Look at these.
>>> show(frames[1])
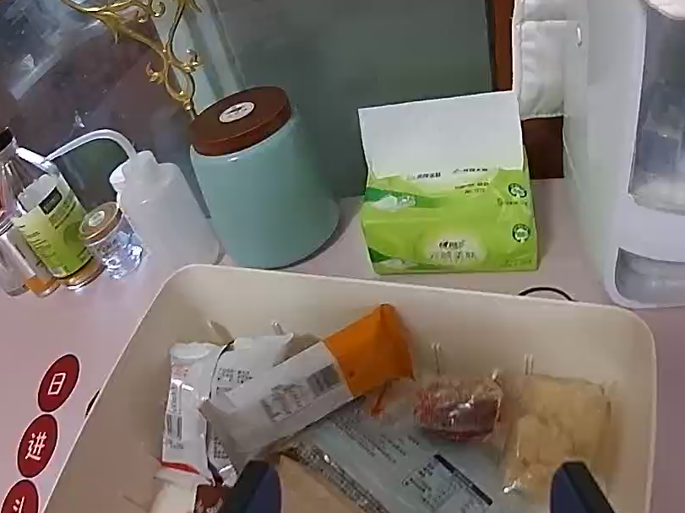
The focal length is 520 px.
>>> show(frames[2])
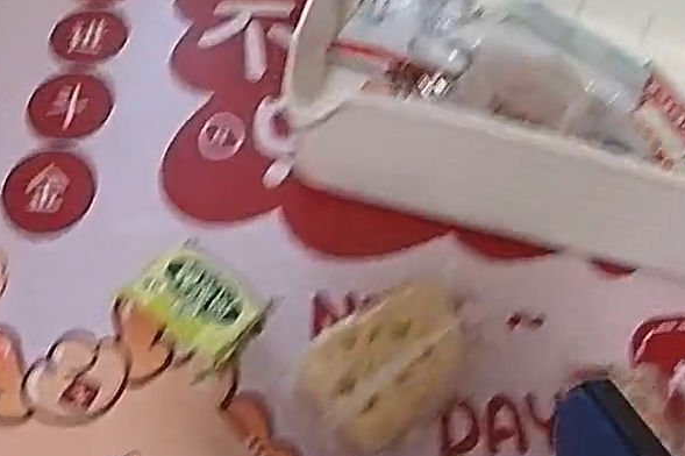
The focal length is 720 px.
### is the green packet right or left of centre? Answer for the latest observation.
Left.

